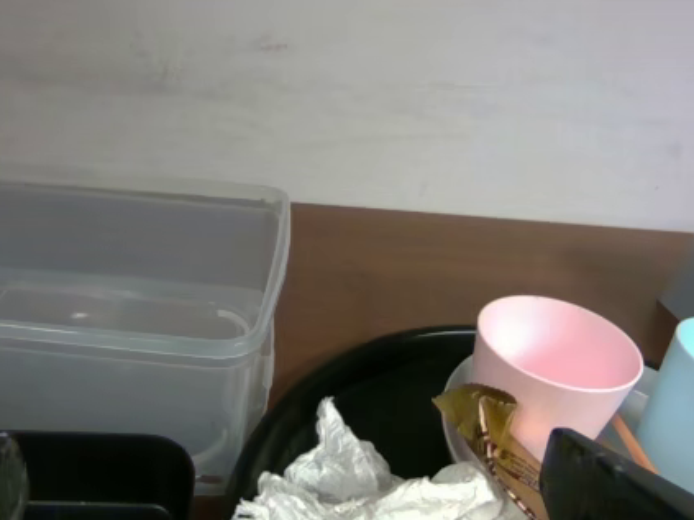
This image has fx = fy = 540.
Question: how far is the pink cup located at column 553, row 361 off the gripper centerline, left or right? In m, please.
Answer: right by 0.159

Question: Determine the lateral and vertical displacement of the end effector required to align it with the flat black tray located at column 92, row 469 in the end effector's frame. In m, please.
Answer: left by 0.096, then down by 0.132

Question: Align with the round black tray located at column 353, row 387: left or right?
Answer: right

Question: What planar move lines the claw up with the crumpled napkins located at column 369, row 501, no forward motion? In m, please.
Answer: right by 0.038, then down by 0.125

Question: How far away from the fingertips is the brownish scrap located at column 484, row 427? In m, please. Just the number.
Answer: 0.189

